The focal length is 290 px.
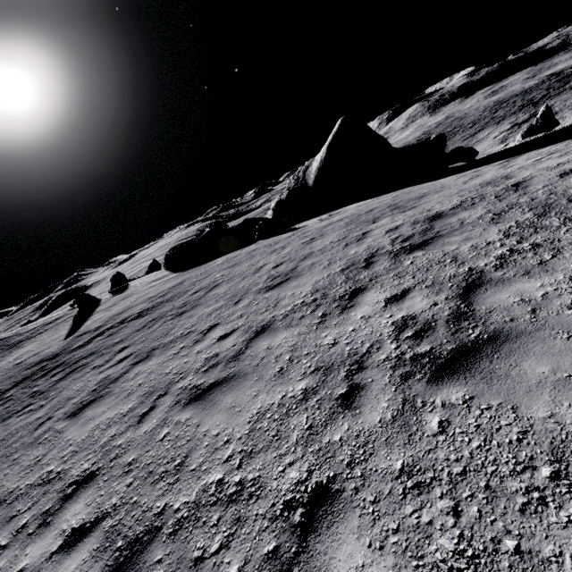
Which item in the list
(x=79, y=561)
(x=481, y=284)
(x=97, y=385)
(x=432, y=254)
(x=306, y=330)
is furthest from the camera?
(x=97, y=385)

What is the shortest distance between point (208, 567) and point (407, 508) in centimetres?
191

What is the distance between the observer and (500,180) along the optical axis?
29.2 ft

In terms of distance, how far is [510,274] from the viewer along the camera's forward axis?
4.43 metres

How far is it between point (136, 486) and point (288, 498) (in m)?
2.45

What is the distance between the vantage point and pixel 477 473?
7.82 ft

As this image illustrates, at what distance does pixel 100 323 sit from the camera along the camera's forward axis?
15.1 metres

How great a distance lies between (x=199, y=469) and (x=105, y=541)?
1.26 meters

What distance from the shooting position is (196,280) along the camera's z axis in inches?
575

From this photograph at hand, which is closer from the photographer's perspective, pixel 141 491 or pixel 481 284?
pixel 141 491

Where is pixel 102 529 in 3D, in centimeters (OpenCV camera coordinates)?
(-231, 306, 359)

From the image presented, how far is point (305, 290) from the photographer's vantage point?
737cm

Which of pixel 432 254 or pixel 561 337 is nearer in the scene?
pixel 561 337

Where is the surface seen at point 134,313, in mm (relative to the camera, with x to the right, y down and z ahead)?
(-7403, 1332, 13977)

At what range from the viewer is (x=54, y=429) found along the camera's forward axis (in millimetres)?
6723

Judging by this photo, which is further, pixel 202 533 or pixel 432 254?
pixel 432 254

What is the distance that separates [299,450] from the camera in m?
3.32

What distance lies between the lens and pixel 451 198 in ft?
30.6

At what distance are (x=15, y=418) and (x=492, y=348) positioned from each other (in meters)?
12.1

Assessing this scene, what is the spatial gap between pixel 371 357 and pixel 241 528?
8.32 feet

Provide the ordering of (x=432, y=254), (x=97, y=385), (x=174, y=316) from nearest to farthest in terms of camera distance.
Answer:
(x=432, y=254) < (x=97, y=385) < (x=174, y=316)

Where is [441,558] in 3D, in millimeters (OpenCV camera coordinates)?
(1109, 1946, 2045)

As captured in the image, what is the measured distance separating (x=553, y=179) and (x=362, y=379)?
24.2ft
